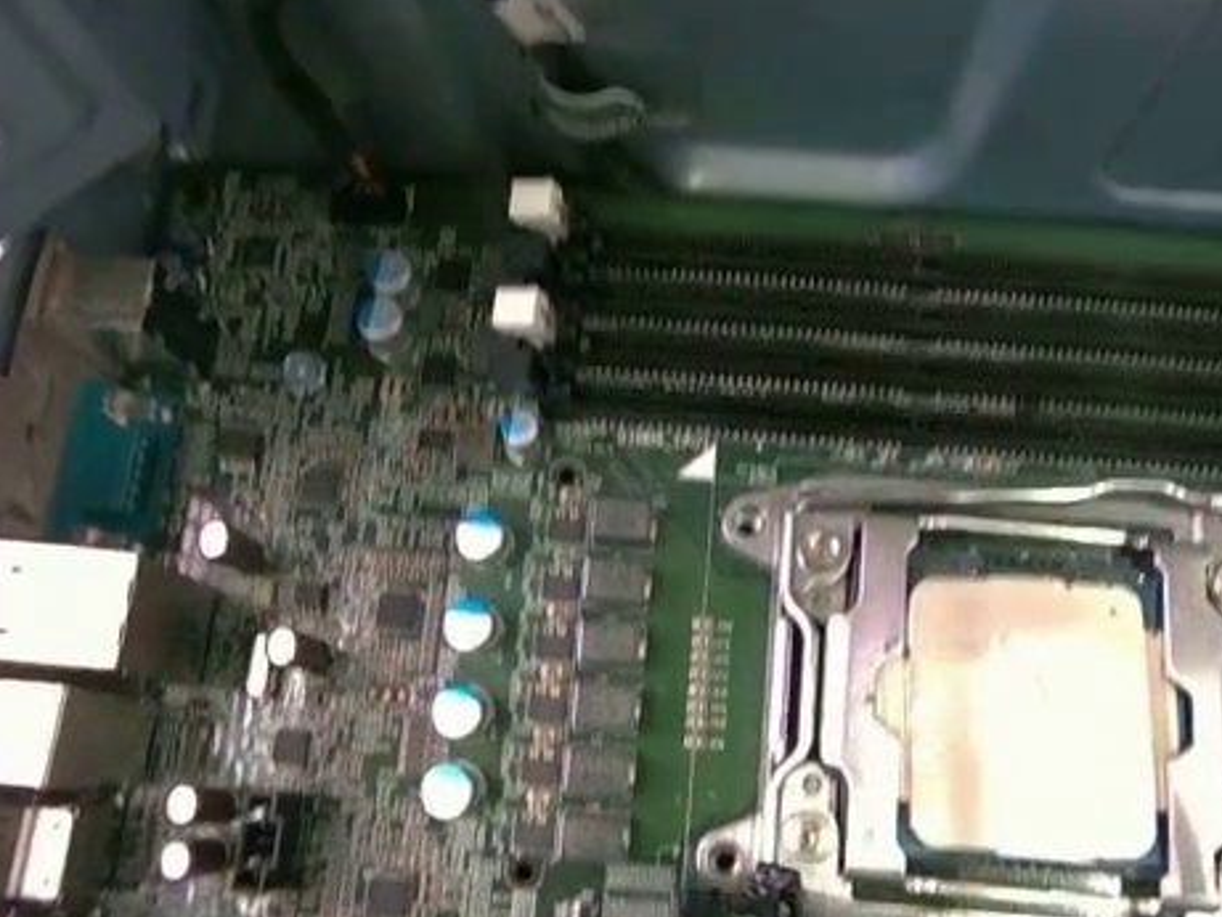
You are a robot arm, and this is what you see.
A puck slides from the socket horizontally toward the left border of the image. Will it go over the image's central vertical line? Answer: yes
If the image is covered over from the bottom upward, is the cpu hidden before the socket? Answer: no
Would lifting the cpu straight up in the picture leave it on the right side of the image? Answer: yes
